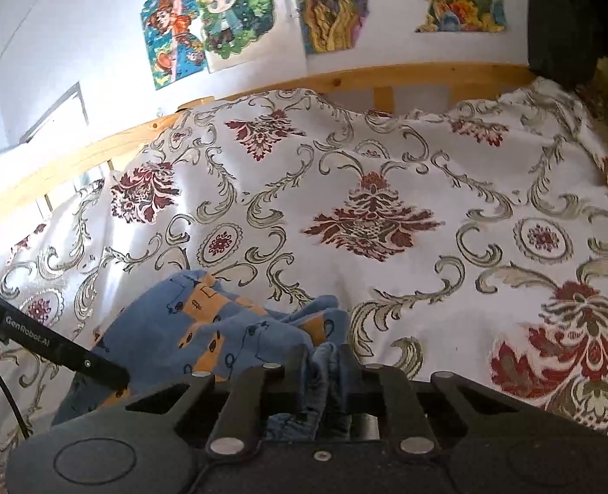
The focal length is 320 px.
> which is deeper the spot at pixel x=511, y=352 or the spot at pixel x=544, y=166
Options: the spot at pixel x=511, y=352 | the spot at pixel x=544, y=166
the spot at pixel x=544, y=166
> Would the spot at pixel x=231, y=147 be farther from the viewpoint than the spot at pixel x=455, y=243?
Options: Yes | No
Yes
> Looking at this photo, what's the depth of the spot at pixel x=576, y=166?
Options: 0.549m | 0.161m | 0.087m | 0.297m
0.297m
> Estimate the distance between the camera and the spot at pixel x=484, y=189.
Options: 0.211m | 0.381m | 0.686m
0.381m
> From this vantage point, how far off is the spot at pixel x=277, y=268?
Options: 1.518m | 0.723m | 0.345m | 3.185m
0.345m
